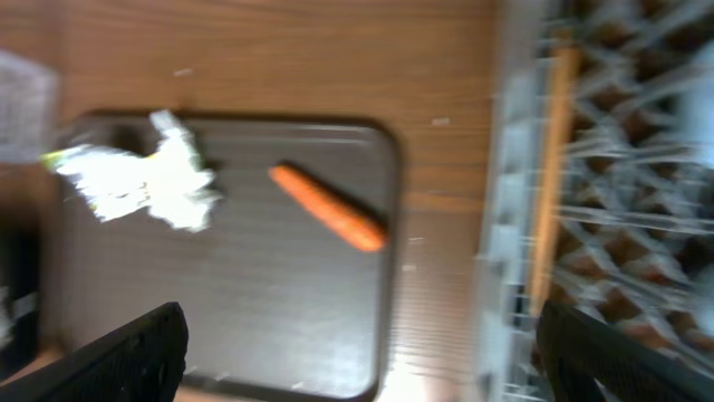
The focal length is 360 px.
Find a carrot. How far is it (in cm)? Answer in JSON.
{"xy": [343, 218], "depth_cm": 35.7}
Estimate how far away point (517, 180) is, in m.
0.26
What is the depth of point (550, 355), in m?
0.09
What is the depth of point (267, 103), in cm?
39.0
